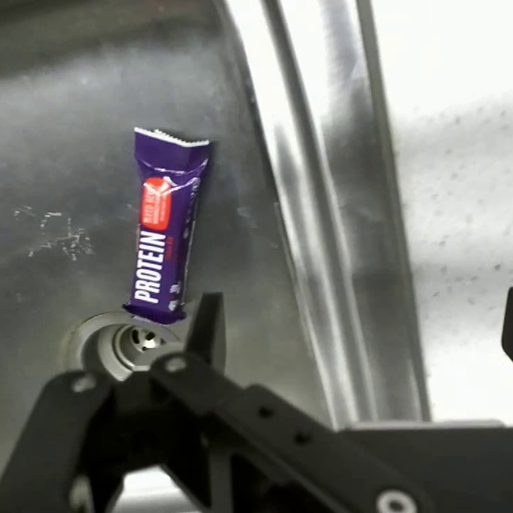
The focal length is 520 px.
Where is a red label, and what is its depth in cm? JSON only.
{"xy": [155, 198], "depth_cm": 35.3}
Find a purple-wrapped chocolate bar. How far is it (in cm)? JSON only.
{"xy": [171, 159], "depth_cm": 34.3}
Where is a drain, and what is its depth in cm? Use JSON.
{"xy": [114, 346], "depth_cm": 46.9}
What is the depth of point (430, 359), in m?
0.253
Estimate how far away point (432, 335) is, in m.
0.248
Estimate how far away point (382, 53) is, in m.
0.200
